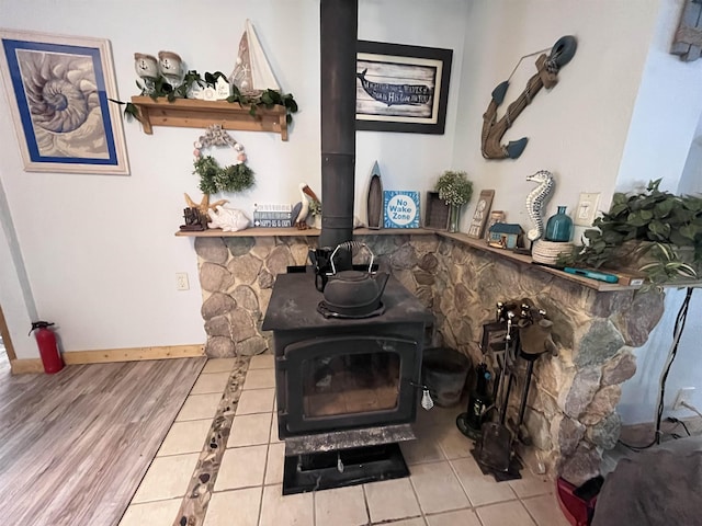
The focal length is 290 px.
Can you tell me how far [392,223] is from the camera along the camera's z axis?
2.06m

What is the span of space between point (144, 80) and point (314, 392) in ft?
6.19

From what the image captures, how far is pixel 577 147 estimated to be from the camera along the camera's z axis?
1.16 metres

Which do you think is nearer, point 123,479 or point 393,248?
point 123,479

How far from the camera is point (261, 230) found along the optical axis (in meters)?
1.86

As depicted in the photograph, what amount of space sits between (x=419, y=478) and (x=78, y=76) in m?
2.70

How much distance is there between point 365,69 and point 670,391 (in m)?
2.39

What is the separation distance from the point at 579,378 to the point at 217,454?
1600 mm

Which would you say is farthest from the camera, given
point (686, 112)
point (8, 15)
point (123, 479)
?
point (8, 15)

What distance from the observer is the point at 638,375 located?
1.30 meters

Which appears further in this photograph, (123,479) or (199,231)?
(199,231)

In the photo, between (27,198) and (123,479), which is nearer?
(123,479)

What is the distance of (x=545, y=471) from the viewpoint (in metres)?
1.29

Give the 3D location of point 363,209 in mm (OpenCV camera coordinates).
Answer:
(88, -372, 2047)

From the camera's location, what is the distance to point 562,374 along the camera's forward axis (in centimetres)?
120

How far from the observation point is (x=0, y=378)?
1.85m

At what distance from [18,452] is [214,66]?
2191mm

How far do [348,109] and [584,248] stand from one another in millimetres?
1165

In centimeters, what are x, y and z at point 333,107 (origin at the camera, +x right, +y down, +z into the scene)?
(-8, -75, 141)

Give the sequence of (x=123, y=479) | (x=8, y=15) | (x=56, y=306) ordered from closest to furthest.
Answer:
(x=123, y=479) → (x=8, y=15) → (x=56, y=306)

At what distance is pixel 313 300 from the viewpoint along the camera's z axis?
1294 millimetres

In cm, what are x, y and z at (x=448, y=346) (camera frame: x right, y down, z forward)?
(70, 61, 212)

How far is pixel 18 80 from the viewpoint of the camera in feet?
5.16
